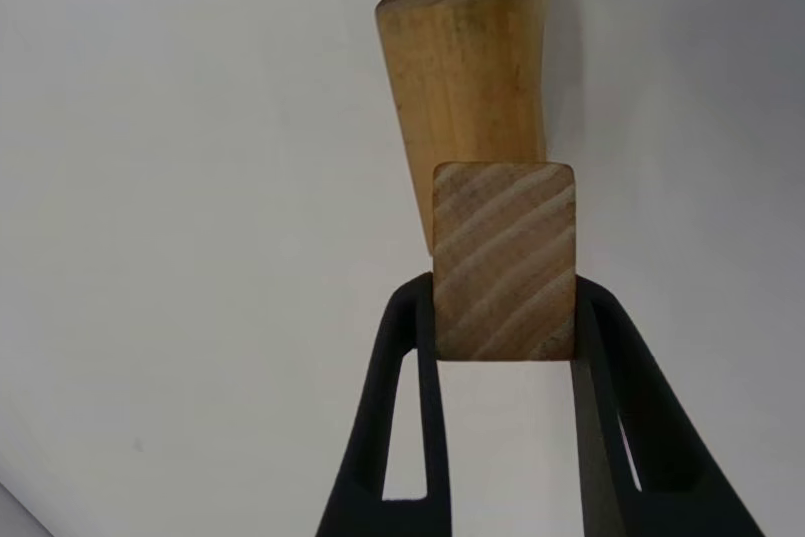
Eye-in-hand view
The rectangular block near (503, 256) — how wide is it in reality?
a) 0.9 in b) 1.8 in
a
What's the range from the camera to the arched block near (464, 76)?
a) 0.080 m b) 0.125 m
b
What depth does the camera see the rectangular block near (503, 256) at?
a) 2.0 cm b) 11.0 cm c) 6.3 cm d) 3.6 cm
b
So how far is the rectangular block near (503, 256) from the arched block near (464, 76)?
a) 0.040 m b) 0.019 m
a
